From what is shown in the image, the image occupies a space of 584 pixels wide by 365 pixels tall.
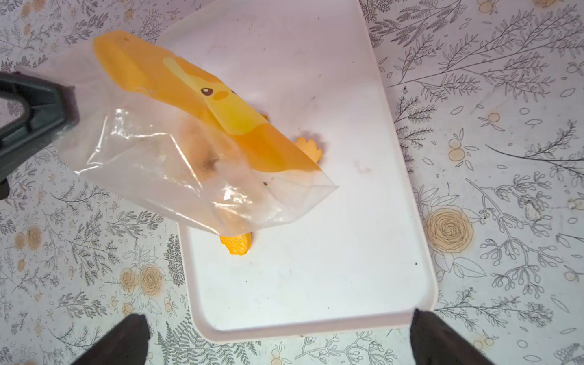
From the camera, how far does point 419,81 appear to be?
0.903 feet

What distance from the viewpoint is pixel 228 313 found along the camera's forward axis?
12.81 inches

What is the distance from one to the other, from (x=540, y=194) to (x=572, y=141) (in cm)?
4.7

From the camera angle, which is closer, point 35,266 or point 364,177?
point 364,177

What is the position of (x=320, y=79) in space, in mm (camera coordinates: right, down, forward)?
(31, -107, 305)

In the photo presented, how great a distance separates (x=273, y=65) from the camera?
1.064ft

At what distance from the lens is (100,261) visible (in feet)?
1.295

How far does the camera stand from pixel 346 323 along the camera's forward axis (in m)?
0.284

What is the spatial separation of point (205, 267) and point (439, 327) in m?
0.300

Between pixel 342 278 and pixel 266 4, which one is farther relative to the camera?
pixel 266 4

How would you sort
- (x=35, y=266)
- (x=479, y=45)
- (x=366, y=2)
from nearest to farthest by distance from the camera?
(x=479, y=45)
(x=366, y=2)
(x=35, y=266)

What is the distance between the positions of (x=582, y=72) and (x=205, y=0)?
409 mm

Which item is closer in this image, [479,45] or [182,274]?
[479,45]

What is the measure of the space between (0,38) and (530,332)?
916 mm

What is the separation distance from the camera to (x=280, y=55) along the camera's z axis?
1.057 feet

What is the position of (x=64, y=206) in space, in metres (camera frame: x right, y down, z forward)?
(-0.372, 0.037, 0.427)

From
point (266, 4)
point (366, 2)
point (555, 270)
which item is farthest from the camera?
point (266, 4)

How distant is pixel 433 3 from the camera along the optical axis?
0.905 feet

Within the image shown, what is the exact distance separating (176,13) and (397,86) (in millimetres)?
318

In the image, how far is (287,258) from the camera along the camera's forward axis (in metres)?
0.305

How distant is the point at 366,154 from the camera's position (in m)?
0.286

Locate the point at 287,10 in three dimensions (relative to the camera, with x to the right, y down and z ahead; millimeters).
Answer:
(-6, -192, 322)

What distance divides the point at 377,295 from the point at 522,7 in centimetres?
28.2
